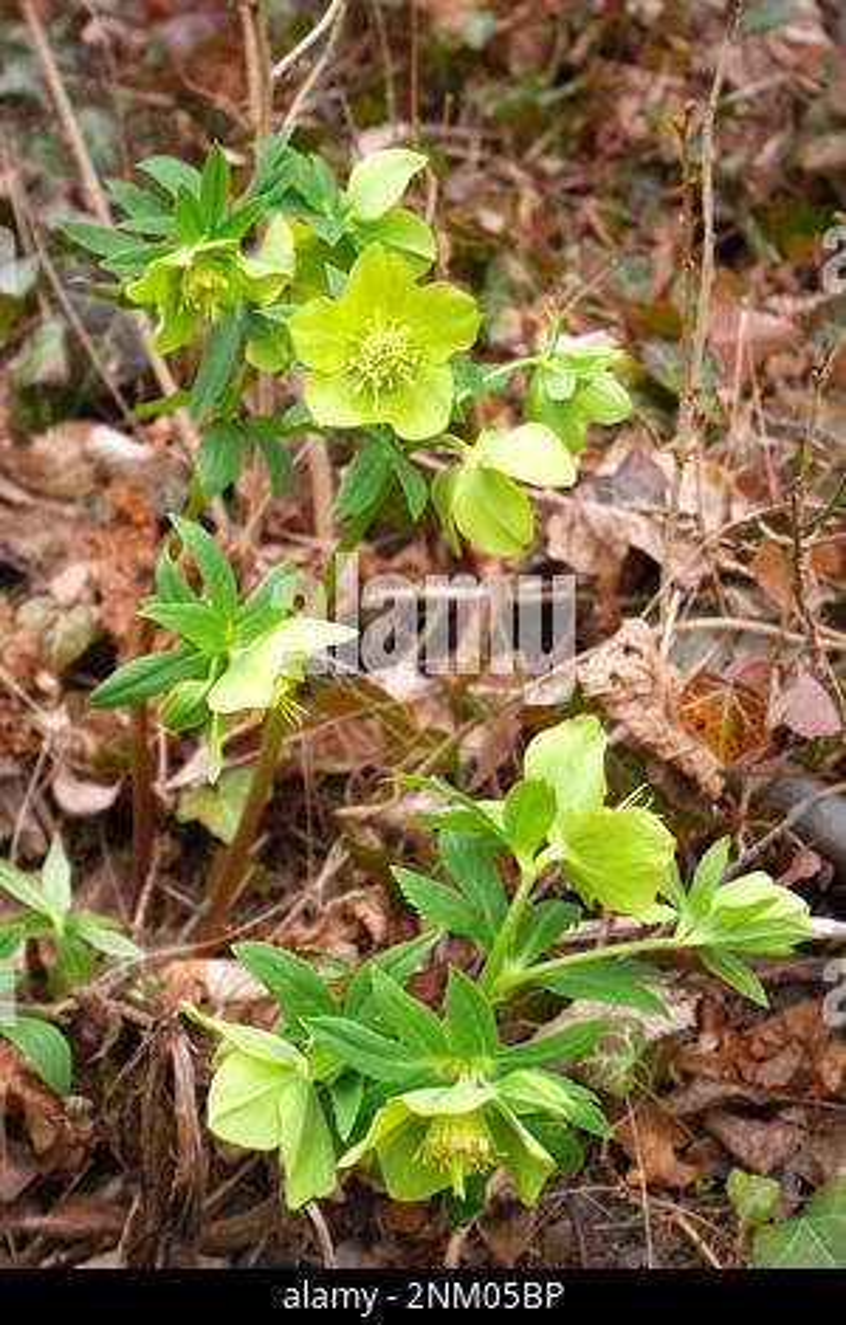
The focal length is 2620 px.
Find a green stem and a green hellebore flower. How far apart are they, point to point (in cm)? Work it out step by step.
Green stem: at (266, 765), depth ~ 78.2 cm
Green hellebore flower: at (452, 1143), depth ~ 63.8 cm
Difference in the image plane ~ 10.2 cm
Depth difference = 78.2 - 63.8 = 14.4 cm
Straight-line distance = sqrt(difference in the image plane**2 + depth difference**2) = sqrt(10.2**2 + 14.4**2) = 17.6 cm
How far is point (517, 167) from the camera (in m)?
1.114
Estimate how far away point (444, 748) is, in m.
0.870
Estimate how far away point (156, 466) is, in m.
0.987
